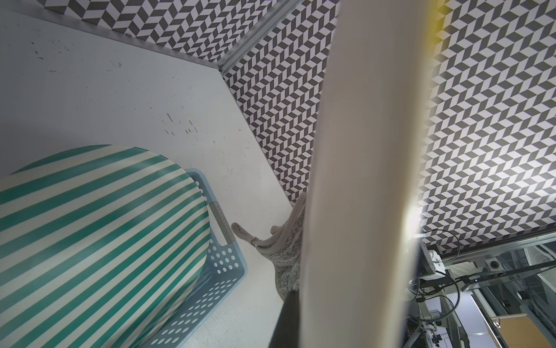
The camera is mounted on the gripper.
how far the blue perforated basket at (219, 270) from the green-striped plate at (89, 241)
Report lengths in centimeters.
20.6 centimetres.
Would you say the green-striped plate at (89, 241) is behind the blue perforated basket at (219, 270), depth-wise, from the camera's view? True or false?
False.
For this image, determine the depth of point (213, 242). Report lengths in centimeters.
38.1 centimetres.
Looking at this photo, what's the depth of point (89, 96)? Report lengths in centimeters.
34.5 centimetres.
